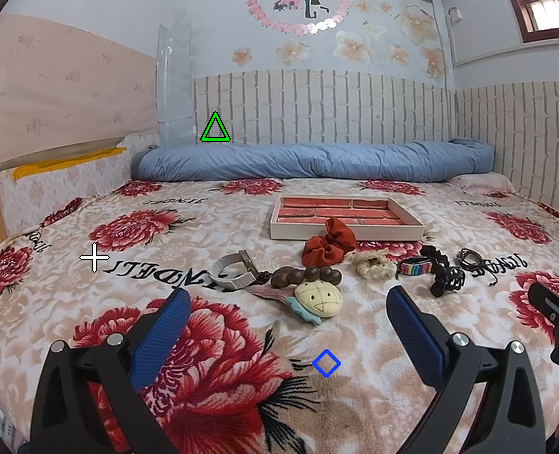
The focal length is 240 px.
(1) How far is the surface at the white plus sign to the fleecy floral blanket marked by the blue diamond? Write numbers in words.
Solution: Forty-eight centimetres
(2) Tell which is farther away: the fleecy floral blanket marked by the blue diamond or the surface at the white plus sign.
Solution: The surface at the white plus sign
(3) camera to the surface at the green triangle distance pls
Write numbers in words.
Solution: One hundred thirty-nine centimetres
